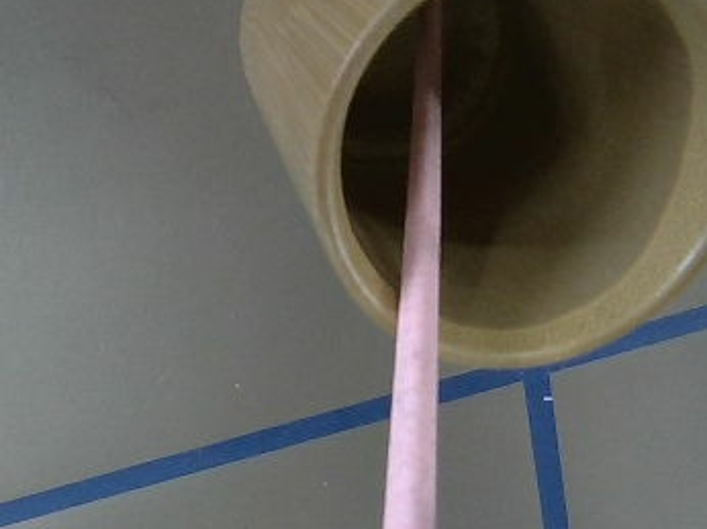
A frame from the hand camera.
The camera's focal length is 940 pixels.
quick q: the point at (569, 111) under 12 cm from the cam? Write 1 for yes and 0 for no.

0

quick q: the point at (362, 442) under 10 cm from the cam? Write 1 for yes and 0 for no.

0

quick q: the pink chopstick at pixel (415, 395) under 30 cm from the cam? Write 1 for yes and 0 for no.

1

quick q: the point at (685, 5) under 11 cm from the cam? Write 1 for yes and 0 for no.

0

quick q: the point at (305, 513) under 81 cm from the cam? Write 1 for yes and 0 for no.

1

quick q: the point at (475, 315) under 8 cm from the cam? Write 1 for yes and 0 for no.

0

